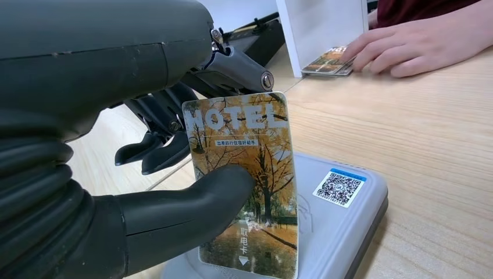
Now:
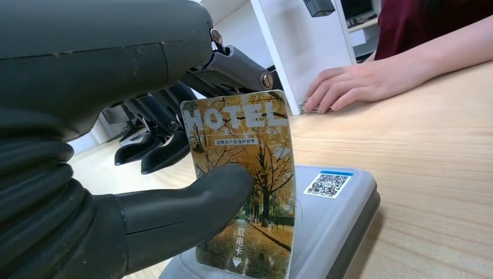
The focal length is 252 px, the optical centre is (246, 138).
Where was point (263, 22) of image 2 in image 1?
out of view
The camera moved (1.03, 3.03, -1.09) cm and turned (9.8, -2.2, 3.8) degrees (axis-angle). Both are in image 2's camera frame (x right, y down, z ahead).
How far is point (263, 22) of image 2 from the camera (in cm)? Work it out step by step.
Match in image 1: out of view, so can't triangulate
Depth by eye ≈ 35.7 cm
